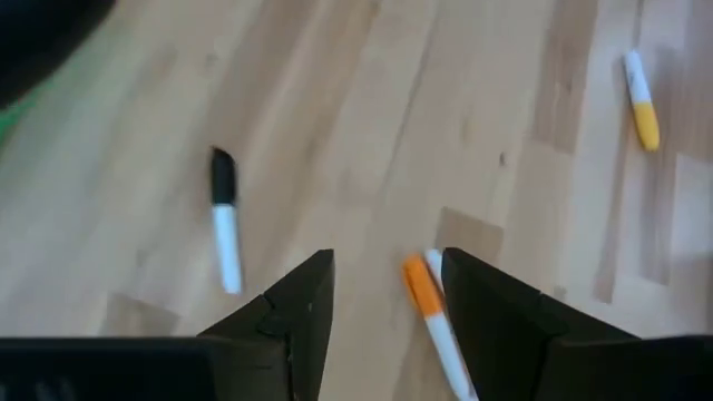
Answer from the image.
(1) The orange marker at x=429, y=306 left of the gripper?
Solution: No.
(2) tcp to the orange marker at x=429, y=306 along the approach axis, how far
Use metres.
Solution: 0.09m.
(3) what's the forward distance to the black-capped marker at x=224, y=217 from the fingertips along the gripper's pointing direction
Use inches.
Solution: 4in.
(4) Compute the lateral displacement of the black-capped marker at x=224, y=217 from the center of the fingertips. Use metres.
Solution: Left: 0.09m.
